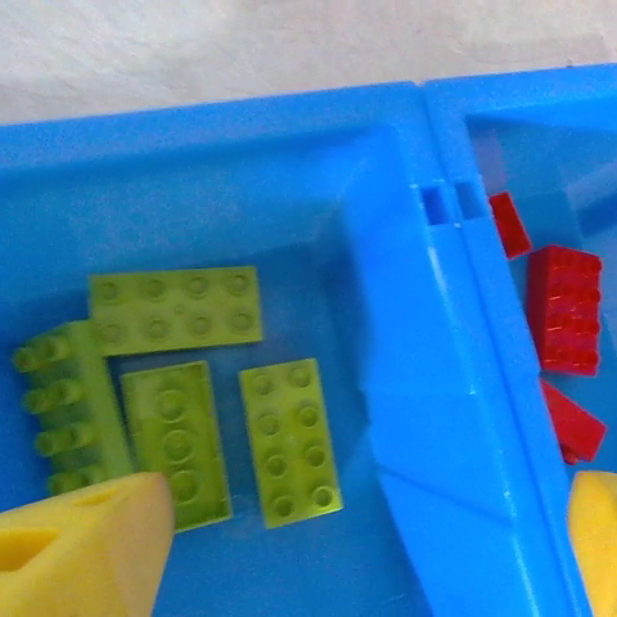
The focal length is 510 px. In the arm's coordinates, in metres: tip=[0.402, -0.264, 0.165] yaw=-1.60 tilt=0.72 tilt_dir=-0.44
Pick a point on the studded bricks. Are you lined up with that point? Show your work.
Studded bricks: at (292, 438)
Going straight down, the gripper lands at: (269, 451)
Error right in the image ≈ 0.010 m
Error up in the image ≈ 0.005 m
Image right, in the arm's axes = (cos(yaw), sin(yaw)) = (cos(-1.60), sin(-1.60)) = (-0.029, -1.000)
Image up, in the arm's axes = (-sin(yaw), cos(yaw)) = (1.000, -0.029)
Move = error right × image right + error up × image up = 0.010 × (-0.029, -1.000) + 0.005 × (1.000, -0.029) = (0.005, -0.010) m
Target = tip + move = (0.402, -0.264) + (0.005, -0.010) = (0.407, -0.274) m
Length of the move = √(0.005² + (-0.010)²) = 0.011 m
Lined up (within 0.02 m)? 0.011 < 0.02, so yes
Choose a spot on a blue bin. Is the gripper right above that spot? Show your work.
Blue bin: at (456, 387)
Going straight down, the gripper lands at: (269, 451)
Error right in the image ≈ 0.041 m
Error up in the image ≈ 0.023 m
Image right, in the arm's axes = (cos(yaw), sin(yaw)) = (cos(-1.60), sin(-1.60)) = (-0.029, -1.000)
Image up, in the arm's axes = (-sin(yaw), cos(yaw)) = (1.000, -0.029)
Move = error right × image right + error up × image up = 0.041 × (-0.029, -1.000) + 0.023 × (1.000, -0.029) = (0.022, -0.042) m
Target = tip + move = (0.402, -0.264) + (0.022, -0.042) = (0.424, -0.306) m
Length of the move = √(0.022² + (-0.042)²) = 0.047 m
Lined up (within 0.02 m)? 0.047 ≥ 0.02, so no
